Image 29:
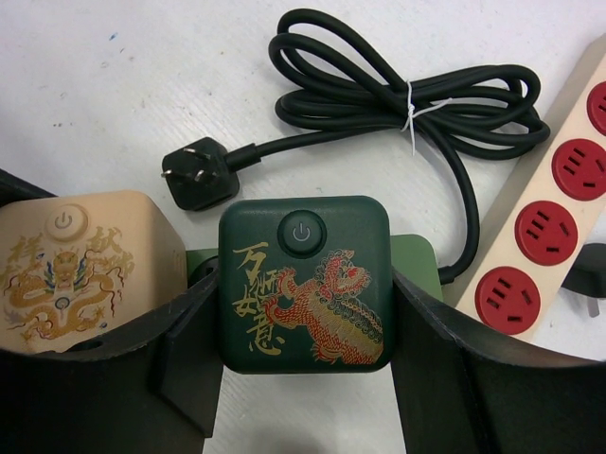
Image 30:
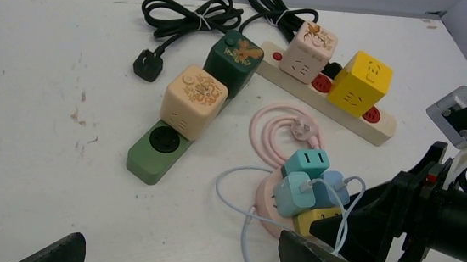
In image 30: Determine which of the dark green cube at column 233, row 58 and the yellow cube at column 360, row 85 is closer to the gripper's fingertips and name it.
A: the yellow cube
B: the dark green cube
B
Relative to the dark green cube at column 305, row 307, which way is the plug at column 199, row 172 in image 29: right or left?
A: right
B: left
B
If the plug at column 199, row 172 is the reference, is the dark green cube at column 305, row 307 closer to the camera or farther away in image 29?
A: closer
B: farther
A
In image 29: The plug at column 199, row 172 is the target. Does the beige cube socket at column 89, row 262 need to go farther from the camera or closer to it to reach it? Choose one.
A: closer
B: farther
B
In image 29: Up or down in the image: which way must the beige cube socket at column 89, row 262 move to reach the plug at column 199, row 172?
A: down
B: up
B
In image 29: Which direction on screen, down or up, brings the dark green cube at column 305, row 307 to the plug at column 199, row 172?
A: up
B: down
A
